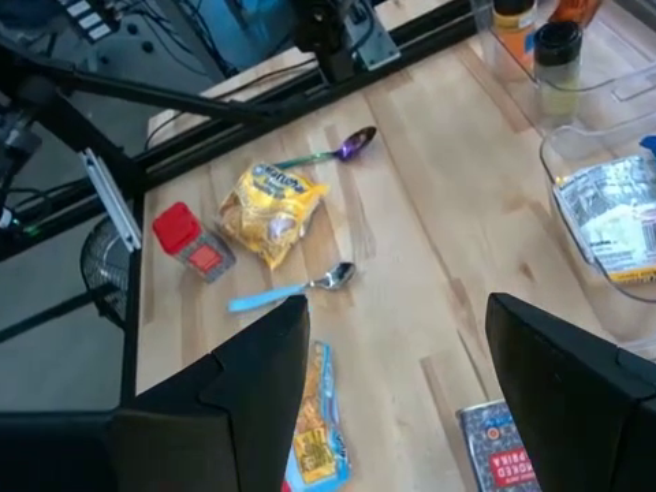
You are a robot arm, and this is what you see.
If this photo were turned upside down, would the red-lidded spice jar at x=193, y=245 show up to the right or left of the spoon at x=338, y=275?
right

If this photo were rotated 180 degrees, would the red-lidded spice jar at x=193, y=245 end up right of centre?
yes

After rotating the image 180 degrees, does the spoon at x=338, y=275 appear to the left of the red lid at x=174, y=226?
yes

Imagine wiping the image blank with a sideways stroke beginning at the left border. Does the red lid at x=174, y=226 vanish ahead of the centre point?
yes

